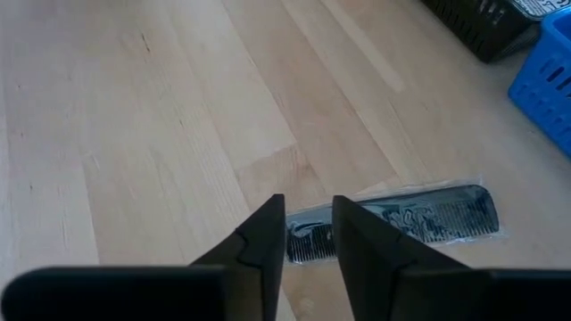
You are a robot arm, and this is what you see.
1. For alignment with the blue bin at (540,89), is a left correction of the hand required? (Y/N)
N
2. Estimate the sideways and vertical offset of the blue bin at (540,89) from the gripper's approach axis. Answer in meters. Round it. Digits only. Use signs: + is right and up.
(0.15, 0.03)
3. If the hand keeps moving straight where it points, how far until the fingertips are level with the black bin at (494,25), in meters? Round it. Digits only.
0.11
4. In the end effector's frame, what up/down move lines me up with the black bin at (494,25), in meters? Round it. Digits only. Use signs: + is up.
0.07
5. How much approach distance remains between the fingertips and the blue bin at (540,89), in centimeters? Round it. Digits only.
9
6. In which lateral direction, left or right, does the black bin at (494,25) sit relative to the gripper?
right
